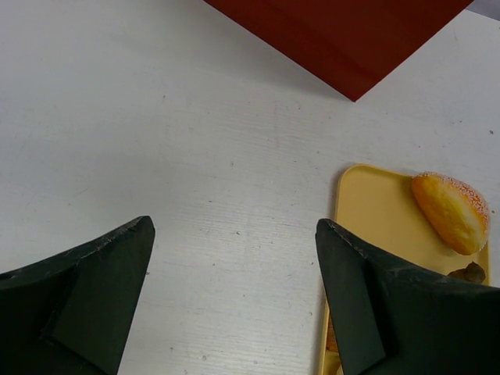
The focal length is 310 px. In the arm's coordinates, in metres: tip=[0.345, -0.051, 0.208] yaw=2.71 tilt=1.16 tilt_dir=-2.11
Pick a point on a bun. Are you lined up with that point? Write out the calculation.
Bun: pixel (457, 211)
Going straight down, the gripper lands at: (196, 251)
Gap right in the image: about 0.291 m
Gap up in the image: about 0.048 m
Image right, in the arm's axes = (cos(yaw), sin(yaw)) = (cos(2.71), sin(2.71)) = (-0.908, 0.418)
Image up, in the arm's axes = (-sin(yaw), cos(yaw)) = (-0.418, -0.908)
Move = gap right * image right + gap up * image up = 0.291 * (-0.908, 0.418) + 0.048 * (-0.418, -0.908) = (-0.284, 0.078) m
Goal = tip + move = (0.345, -0.051) + (-0.284, 0.078) = (0.061, 0.027) m
Distance to move = sqrt((-0.284)^2 + 0.078^2) = 0.295 m
Lined up (within 0.02 m)? 0.295 >= 0.02, so no
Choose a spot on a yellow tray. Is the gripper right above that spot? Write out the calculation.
Yellow tray: pixel (376, 206)
Going straight down, the gripper lands at: (196, 251)
Gap right in the image: about 0.223 m
Gap up in the image: about 0.061 m
Image right, in the arm's axes = (cos(yaw), sin(yaw)) = (cos(2.71), sin(2.71)) = (-0.908, 0.418)
Image up, in the arm's axes = (-sin(yaw), cos(yaw)) = (-0.418, -0.908)
Move = gap right * image right + gap up * image up = 0.223 * (-0.908, 0.418) + 0.061 * (-0.418, -0.908) = (-0.228, 0.038) m
Goal = tip + move = (0.345, -0.051) + (-0.228, 0.038) = (0.117, -0.013) m
Distance to move = sqrt((-0.228)^2 + 0.038^2) = 0.231 m
Lined up (within 0.02 m)? 0.231 >= 0.02, so no
